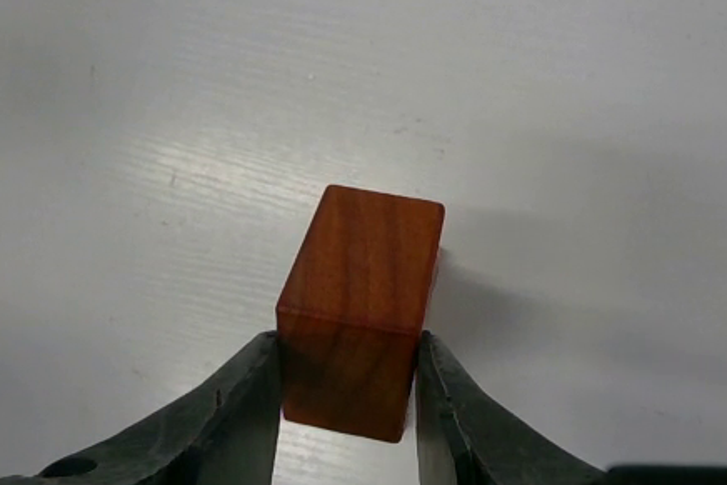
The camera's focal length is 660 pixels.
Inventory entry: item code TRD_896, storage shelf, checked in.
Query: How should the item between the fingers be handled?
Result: Grip it firmly but gently on opposite flat sides so it doesn't slip or get scratched.
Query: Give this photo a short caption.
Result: Wooden block between gripper fingers
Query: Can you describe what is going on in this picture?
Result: A reddish-brown block with visible wood grain sits between two dark gripper fingers. Behind it is a pale, slightly glossy surface with a few small marks, a bright reflection and a soft shadow to the right.
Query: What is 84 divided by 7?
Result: 84 divided by 7 is 12.
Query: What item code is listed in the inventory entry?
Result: The item code listed is TRD_896.
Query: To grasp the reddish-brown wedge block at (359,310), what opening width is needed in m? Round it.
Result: 0.03 m
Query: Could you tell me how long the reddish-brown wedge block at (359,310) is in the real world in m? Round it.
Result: 0.06 m
